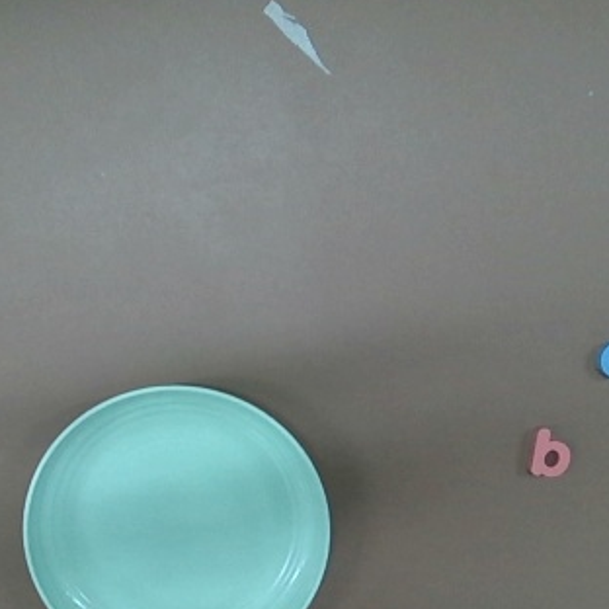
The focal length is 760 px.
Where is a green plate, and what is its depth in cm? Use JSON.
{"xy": [178, 506], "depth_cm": 50.6}
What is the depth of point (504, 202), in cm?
47.3
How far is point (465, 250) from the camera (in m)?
0.479
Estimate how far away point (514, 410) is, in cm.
50.0
